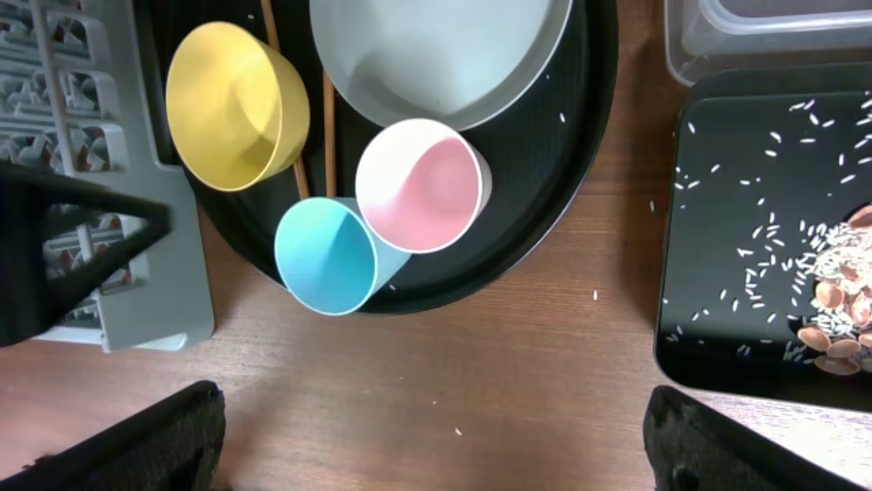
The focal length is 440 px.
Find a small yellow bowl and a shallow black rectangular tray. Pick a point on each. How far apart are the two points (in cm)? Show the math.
Small yellow bowl: pixel (237, 101), depth ≈ 37.6 cm
Shallow black rectangular tray: pixel (740, 101), depth ≈ 26.8 cm
Difference across the image ≈ 35.6 cm
Depth difference = 37.6 − 26.8 = 10.8 cm
Distance = √(difference across the image² + depth difference²) = √(35.6² + 10.8²) = 37.2 cm
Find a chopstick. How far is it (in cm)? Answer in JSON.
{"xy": [301, 182], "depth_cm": 36.9}
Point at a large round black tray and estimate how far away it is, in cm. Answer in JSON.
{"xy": [537, 149], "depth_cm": 30.9}
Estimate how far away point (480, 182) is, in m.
0.24
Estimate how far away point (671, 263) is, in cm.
29.6
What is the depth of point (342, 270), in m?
0.32
